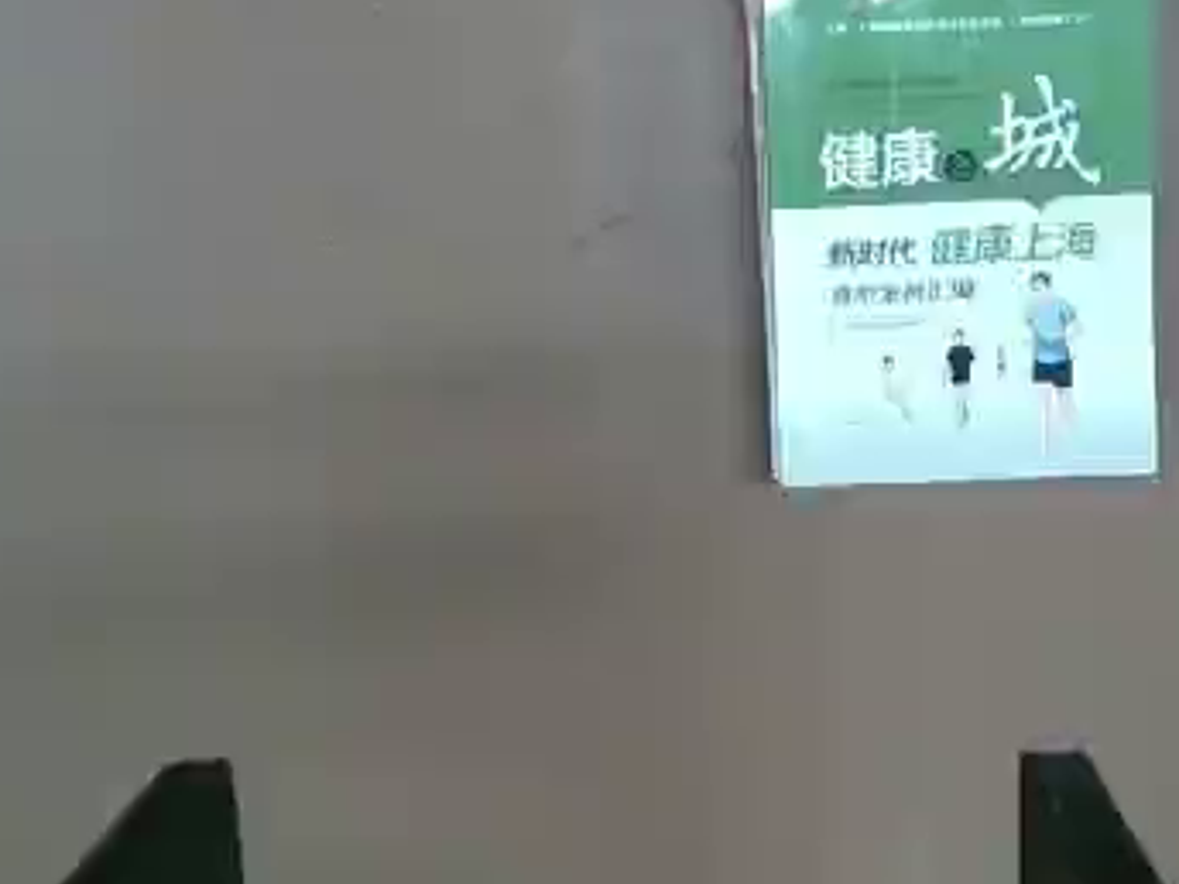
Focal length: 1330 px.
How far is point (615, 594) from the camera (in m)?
0.655
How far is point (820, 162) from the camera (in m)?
0.592
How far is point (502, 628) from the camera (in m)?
0.656
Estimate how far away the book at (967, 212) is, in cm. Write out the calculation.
True span ~ 17.6 cm
Edge pixels: (763, 219), (1154, 206)
Span in the image = sqrt((1154 - 763)**2 + (219 - 206)**2) = 391 px
Distance = focal length * true span / span in the image = 1330 * 17.6 / 391 = 59.9 cm
